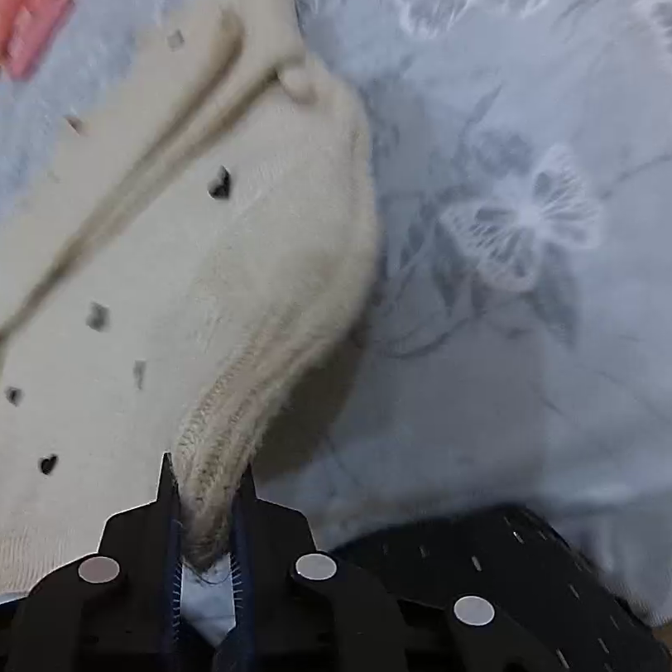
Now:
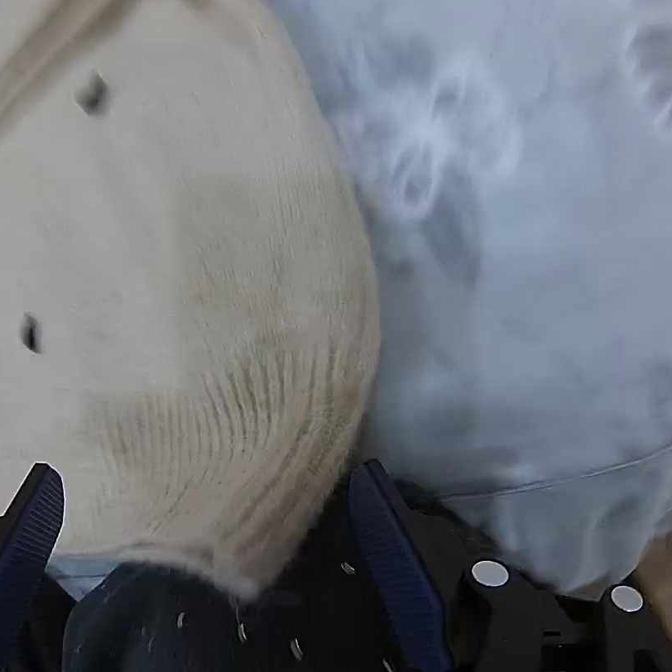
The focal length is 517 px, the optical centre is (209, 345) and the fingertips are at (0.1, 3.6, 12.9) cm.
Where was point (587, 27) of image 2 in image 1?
[651, 109]
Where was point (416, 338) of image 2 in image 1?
[529, 390]
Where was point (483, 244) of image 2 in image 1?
[578, 311]
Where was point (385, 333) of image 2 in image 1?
[503, 388]
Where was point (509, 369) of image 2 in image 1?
[600, 411]
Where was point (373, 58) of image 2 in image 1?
[479, 149]
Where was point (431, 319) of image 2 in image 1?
[540, 373]
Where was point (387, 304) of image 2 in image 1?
[502, 364]
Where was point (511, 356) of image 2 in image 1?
[602, 400]
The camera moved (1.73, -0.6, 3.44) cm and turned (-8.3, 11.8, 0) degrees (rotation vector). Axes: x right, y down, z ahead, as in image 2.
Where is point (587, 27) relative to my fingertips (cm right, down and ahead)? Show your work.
Same point in image 1: (651, 109)
Lens distortion: too large to triangulate
Depth by eye ≈ 11.5 cm
Right of the camera ≈ 13.0 cm
Down from the camera ≈ -10.9 cm
From the fingertips = (right, down, depth) − fingertips = (13.0, -10.9, 11.5) − (0.1, 3.6, 12.9) = (12.9, -14.5, -1.4) cm
Is that point where the fingertips would close? no
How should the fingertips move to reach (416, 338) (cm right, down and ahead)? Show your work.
Same point in image 1: (529, 390)
Lens distortion: too large to triangulate
Depth by eye ≈ 14.8 cm
Right of the camera ≈ 6.3 cm
Down from the camera ≈ -0.2 cm
From the fingertips = (right, down, depth) − fingertips = (6.3, -0.2, 14.8) − (0.1, 3.6, 12.9) = (6.2, -3.8, 1.9) cm
Is that point where the fingertips would close? no
